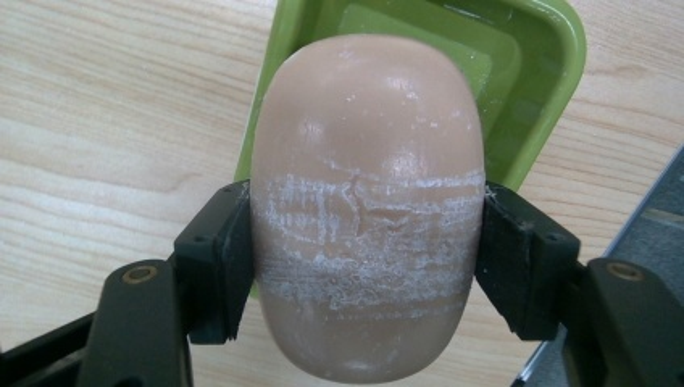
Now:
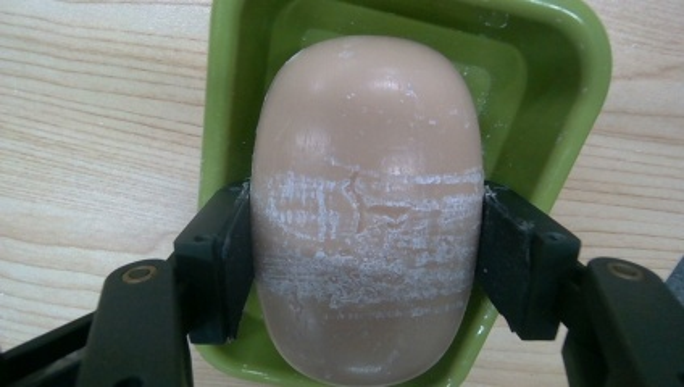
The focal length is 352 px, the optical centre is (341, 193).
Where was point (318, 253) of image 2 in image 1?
moved
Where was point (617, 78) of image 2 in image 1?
[583, 72]
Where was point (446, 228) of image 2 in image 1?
moved
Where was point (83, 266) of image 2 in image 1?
[106, 201]
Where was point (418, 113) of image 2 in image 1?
moved
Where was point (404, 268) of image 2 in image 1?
moved
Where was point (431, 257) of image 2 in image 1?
moved
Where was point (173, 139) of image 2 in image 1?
[209, 87]
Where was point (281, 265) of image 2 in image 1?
moved
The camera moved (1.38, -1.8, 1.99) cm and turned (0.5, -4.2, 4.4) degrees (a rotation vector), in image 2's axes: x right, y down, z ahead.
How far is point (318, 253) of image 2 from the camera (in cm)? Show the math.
Same point in image 1: it moved, so can't triangulate
Depth by eye: about 7.0 cm
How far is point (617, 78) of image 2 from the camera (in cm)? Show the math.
Same point in image 1: (583, 72)
Lens distortion: small
Corrected for the turn = (583, 72) rotated by (-0.5, 4.2, -4.4) degrees = (611, 49)
Disparity in y = 49 - 78 = -29 px
Pixels from centre = 49 - 193 = -144 px
Depth = (focal length * move down - pixels from centre * move ahead) / disparity = (352 * (-1.8) - (-144) * 1.99) / (-29) = (-633.6 - (-286.56)) / (-29) = -347.04 / (-29) = 12.0 cm
